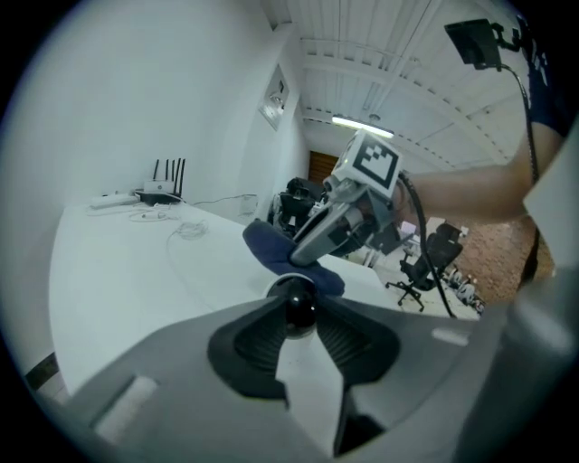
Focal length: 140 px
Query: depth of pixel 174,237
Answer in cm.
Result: 30.0 cm.
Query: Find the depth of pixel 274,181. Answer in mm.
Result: 1840 mm.
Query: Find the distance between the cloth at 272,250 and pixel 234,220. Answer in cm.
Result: 117.6 cm.
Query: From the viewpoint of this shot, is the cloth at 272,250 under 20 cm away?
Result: Yes.
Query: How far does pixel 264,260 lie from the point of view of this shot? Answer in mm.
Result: 165 mm.
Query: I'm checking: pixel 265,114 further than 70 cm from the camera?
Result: Yes.
